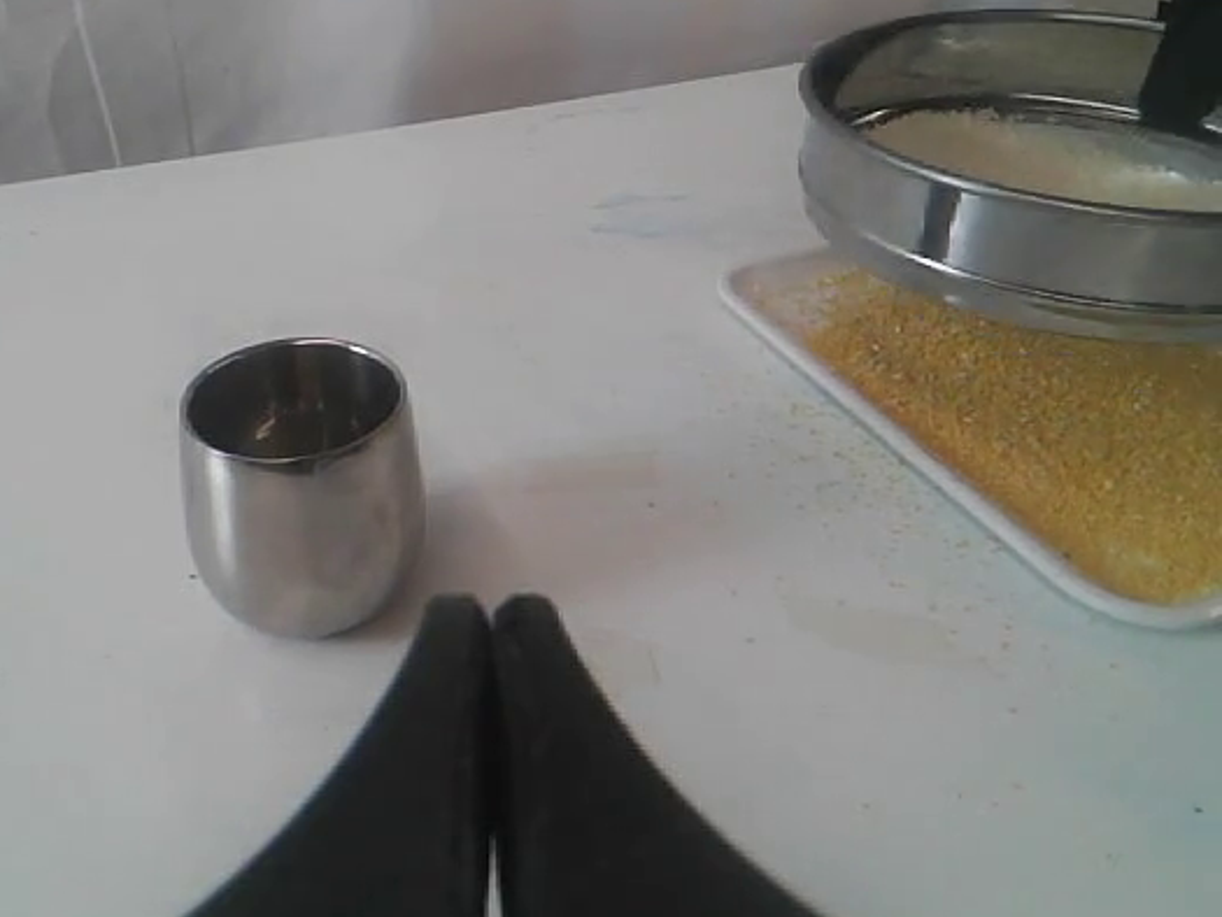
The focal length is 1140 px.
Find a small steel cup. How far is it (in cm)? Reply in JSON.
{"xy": [301, 485], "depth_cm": 31.3}
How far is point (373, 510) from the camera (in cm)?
33.0
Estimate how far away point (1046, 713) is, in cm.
32.4
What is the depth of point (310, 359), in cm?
37.3
